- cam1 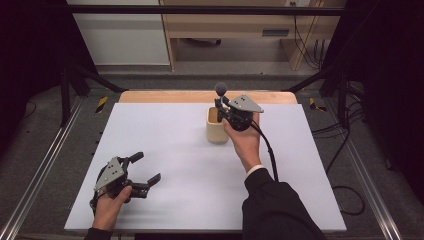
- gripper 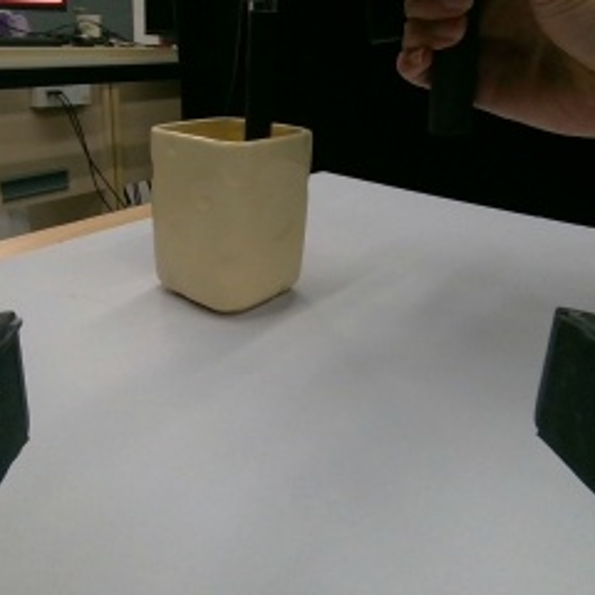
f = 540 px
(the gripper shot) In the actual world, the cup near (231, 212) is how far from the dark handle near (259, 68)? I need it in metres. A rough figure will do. ~0.09m
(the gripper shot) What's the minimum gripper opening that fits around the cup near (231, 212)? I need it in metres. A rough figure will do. ~0.10m
